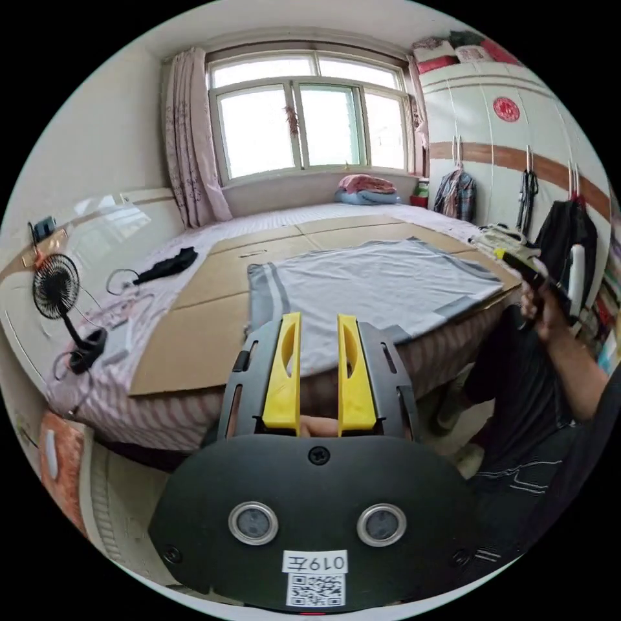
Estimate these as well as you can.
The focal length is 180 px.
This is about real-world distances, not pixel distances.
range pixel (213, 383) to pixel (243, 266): 523 mm.
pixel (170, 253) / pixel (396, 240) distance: 1547 mm.
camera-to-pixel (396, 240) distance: 788 mm.
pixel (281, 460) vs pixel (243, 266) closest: Pixel (281, 460).
